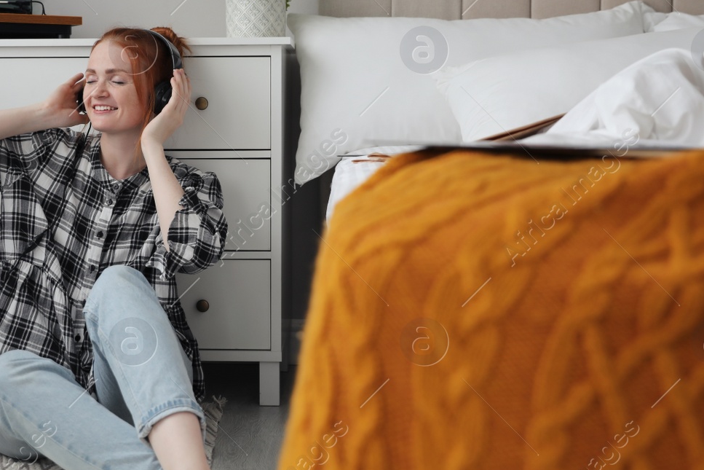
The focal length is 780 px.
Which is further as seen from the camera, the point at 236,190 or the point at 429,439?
the point at 236,190

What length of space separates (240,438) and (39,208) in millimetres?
595

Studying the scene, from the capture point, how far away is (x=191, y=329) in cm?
170

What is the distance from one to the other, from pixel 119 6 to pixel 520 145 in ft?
5.42

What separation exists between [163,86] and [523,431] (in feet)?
4.08

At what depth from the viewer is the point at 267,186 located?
169cm

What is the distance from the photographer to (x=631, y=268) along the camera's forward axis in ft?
1.60

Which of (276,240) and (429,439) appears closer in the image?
(429,439)

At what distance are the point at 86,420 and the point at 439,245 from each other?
0.84 meters

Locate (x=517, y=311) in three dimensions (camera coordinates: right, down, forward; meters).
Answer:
(0.10, 0.05, 0.49)

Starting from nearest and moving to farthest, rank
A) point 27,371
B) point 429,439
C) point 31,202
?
point 429,439 < point 27,371 < point 31,202

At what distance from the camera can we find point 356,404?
1.64 ft

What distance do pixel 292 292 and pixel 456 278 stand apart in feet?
5.40

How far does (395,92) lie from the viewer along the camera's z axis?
180 centimetres

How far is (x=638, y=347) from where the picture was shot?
49cm

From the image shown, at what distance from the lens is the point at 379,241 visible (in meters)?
0.52

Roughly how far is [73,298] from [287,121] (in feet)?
2.72

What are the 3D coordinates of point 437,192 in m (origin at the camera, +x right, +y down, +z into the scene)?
(0.06, -0.03, 0.59)

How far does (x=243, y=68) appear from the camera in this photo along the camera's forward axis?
1674 mm

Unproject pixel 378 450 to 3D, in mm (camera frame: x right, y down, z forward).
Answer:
(15, 133, 493)

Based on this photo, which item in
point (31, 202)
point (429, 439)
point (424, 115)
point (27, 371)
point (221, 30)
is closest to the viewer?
point (429, 439)

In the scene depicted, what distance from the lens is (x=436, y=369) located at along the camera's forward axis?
0.50m
